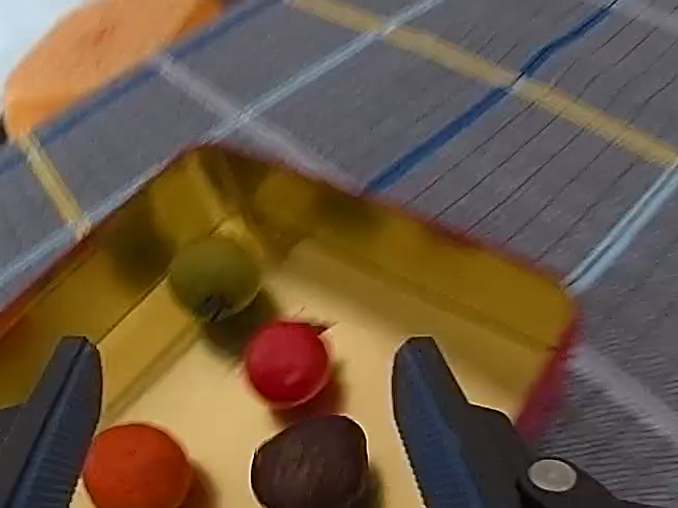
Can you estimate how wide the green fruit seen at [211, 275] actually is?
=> 34 millimeters
